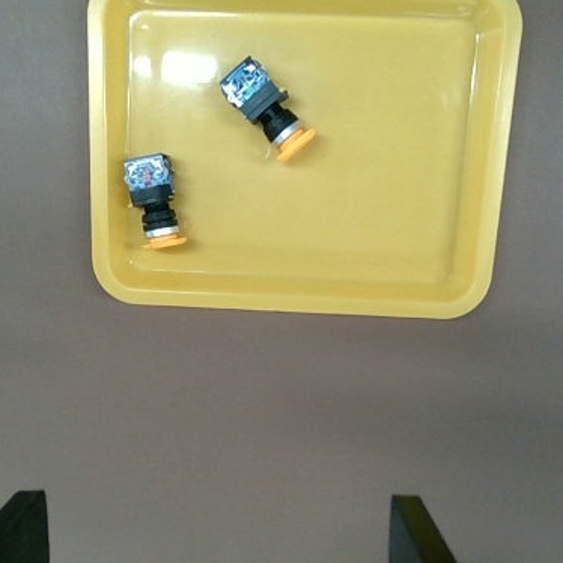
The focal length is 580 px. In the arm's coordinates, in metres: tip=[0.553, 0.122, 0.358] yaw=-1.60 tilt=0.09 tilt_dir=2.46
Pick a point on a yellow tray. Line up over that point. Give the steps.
Yellow tray: pixel (377, 222)
Spot straight below the gripper: (267, 291)
Error right in the image ≈ 0.094 m
Error up in the image ≈ 0.058 m
Image right, in the arm's axes = (cos(yaw), sin(yaw)) = (cos(-1.60), sin(-1.60)) = (-0.029, -1.000)
Image up, in the arm's axes = (-sin(yaw), cos(yaw)) = (1.000, -0.029)
Move = error right × image right + error up × image up = 0.094 × (-0.029, -1.000) + 0.058 × (1.000, -0.029) = (0.055, -0.096) m
Target = tip + move = (0.553, 0.122) + (0.055, -0.096) = (0.608, 0.026) m
Length of the move = √(0.055² + (-0.096)²) = 0.111 m
Lined up to begin with (within 0.02 m)? 0.111 ≥ 0.02, so no
